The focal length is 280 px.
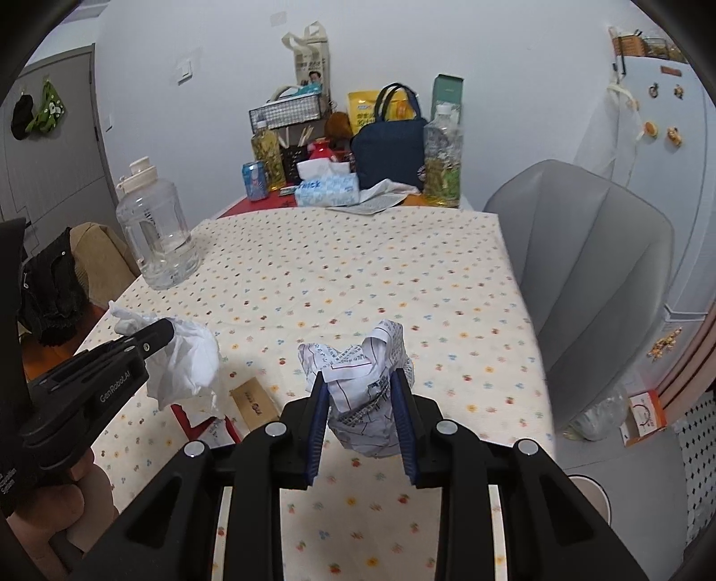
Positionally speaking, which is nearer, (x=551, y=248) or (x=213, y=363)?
(x=213, y=363)

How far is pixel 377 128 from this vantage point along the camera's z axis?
0.567 meters

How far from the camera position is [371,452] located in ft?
0.400

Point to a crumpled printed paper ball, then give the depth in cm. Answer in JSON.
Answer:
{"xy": [358, 380], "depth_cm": 11.9}

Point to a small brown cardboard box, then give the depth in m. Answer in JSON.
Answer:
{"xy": [254, 404], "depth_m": 0.195}

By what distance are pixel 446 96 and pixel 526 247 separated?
21.83 inches

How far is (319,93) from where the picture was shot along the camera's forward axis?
66.7 cm

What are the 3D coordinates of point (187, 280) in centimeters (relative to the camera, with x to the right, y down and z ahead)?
(-29.2, -4.5, 40.7)

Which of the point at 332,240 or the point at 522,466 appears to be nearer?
the point at 522,466

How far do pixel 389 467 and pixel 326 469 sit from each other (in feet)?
0.156

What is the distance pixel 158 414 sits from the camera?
215 mm

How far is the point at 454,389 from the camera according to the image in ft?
0.747

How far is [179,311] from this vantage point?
34.3cm

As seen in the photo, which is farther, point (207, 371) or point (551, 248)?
point (551, 248)

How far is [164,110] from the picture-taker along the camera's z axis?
0.799 metres

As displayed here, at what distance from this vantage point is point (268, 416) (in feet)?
0.615

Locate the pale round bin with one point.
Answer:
[590,491]

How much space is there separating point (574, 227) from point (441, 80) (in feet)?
1.991

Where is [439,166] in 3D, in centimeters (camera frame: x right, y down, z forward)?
(17.3, -29.8, 51.2)

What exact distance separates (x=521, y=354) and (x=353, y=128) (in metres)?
0.768
